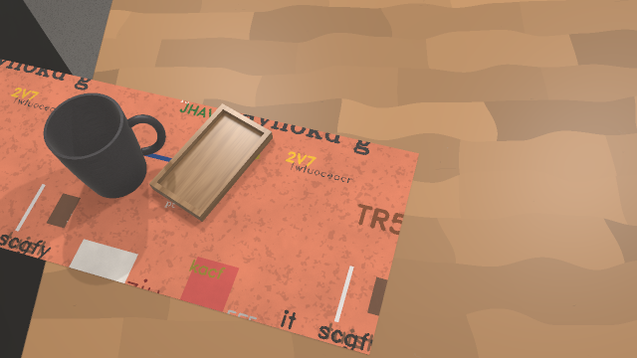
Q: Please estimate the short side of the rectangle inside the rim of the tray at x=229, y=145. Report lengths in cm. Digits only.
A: 6.7
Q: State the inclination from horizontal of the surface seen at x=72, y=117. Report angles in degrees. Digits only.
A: 88
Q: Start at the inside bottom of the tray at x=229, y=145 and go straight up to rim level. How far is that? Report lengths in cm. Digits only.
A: 0.8
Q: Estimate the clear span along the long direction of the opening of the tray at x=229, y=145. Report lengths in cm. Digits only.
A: 12.8
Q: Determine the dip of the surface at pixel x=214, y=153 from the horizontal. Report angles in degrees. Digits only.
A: 0
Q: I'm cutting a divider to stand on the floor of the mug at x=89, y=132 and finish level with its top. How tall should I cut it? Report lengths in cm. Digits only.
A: 10.3
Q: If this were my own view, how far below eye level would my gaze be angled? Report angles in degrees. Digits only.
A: 61
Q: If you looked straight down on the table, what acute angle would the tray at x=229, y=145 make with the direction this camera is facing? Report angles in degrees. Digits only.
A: 39
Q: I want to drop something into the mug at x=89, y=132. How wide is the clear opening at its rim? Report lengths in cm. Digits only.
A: 8.0
